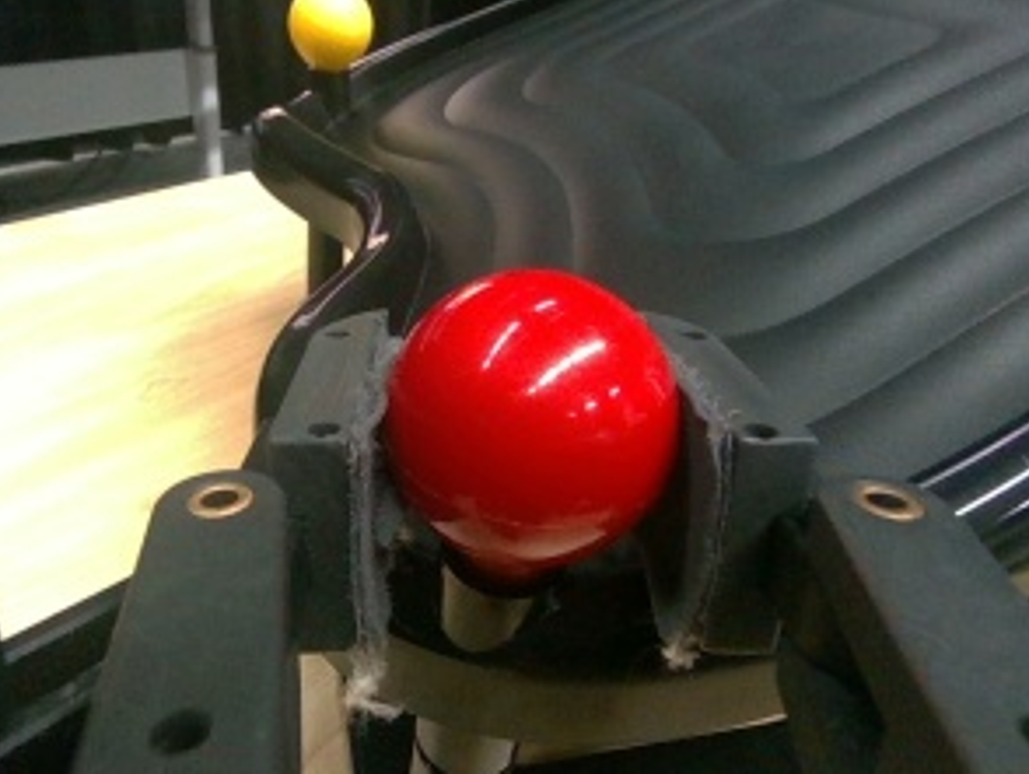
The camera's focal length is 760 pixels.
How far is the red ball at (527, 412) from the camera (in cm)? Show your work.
Physical size ~ 3.3 cm
Edge pixels: (433, 313), (635, 526)
Size in pixels = sqrt((635 - 433)**2 + (526 - 313)**2) = 294 px
Depth = focal length * physical size / size in pixels = 760 * 3.3 / 294 = 8.5 cm
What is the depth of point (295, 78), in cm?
236.1
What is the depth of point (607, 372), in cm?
8.1
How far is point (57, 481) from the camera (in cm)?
26.2
